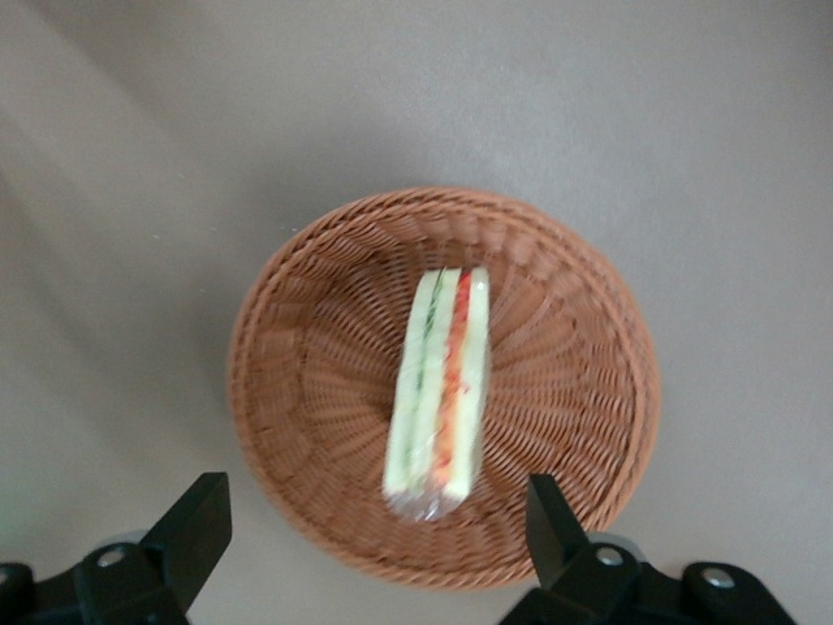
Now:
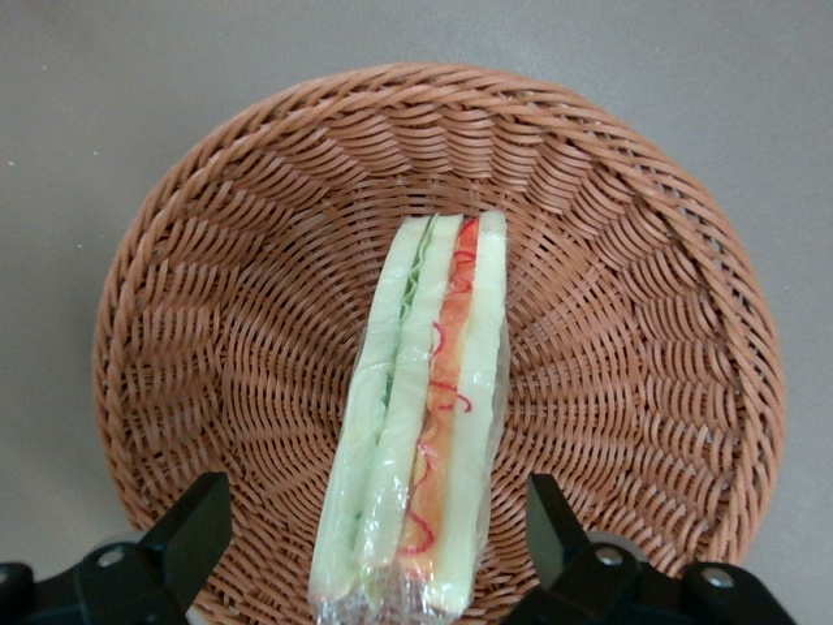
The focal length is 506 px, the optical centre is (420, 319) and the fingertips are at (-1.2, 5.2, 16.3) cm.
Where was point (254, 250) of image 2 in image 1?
[324, 292]
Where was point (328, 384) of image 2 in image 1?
[375, 378]
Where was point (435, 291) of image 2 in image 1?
[445, 320]
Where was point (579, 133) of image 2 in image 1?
[527, 228]
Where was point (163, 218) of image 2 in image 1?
[275, 279]
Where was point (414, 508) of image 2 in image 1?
[437, 445]
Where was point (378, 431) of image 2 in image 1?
[415, 405]
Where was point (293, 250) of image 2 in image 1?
[350, 291]
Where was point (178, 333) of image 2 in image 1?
[277, 348]
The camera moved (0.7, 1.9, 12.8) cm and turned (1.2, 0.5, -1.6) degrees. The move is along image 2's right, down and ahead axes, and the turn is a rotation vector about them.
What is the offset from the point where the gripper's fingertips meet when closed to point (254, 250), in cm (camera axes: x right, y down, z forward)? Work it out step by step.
Match in image 1: (324, 292)
Lens distortion: small
With the camera's turn undone = (324, 292) rotated by (-1.2, -0.5, 1.6) degrees = (320, 300)
Parallax in x = 320 - 254 = 66 px
Pixels from centre = 320 - 420 = -100 px
Depth = (focal length · move right - pixels from centre · move ahead) / parallax = (506 · 0.7 - (-100) · 12.8) / 66 = (354.2 - (-1280)) / 66 = 1634.2 / 66 = 24.8 cm
Right of the camera = (x - centre x) · depth / focal length = (254 - 420) · 24.8 / 506 = -8.1 cm
Down from the camera = (y - centre y) · depth / focal length = (250 - 319) · 24.8 / 506 = -3.4 cm
From the fingertips = (right, down, depth) - fingertips = (-8.1, -3.4, 24.8) - (-1.2, 5.2, 16.3) = (-6.9, -8.6, 8.5) cm
Would closing now pinch that exact spot? no
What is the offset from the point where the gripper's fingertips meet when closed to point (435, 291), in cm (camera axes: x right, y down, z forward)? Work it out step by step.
Match in image 1: (445, 320)
Lens distortion: small
With the camera's turn undone = (445, 320) rotated by (-1.2, -0.5, 1.6) degrees = (440, 331)
Parallax in y = 331 - 291 = 40 px
Pixels from centre = 331 - 319 = 12 px
Depth = (focal length · move down - pixels from centre · move ahead) / parallax = (506 · 1.9 - 12 · 12.8) / 40 = (961.4 - 153.6) / 40 = 807.8 / 40 = 20.2 cm
Right of the camera = (x - centre x) · depth / focal length = (435 - 420) · 20.2 / 506 = 0.6 cm
Down from the camera = (y - centre y) · depth / focal length = (291 - 319) · 20.2 / 506 = -1.1 cm
From the fingertips = (right, down, depth) - fingertips = (0.6, -1.1, 20.2) - (-1.2, 5.2, 16.3) = (1.8, -6.3, 3.9) cm
Would closing now pinch that exact spot? no
